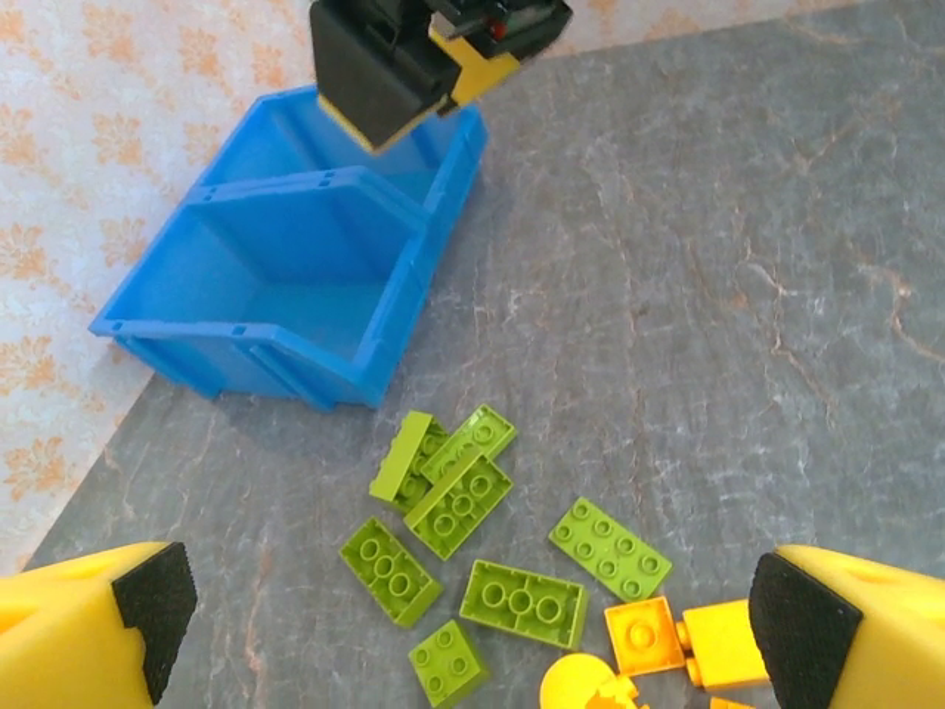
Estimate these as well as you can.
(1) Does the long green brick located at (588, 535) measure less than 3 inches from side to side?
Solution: Yes.
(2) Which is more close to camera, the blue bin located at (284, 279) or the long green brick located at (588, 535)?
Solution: long green brick
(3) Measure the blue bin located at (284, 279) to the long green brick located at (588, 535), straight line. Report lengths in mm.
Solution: 401
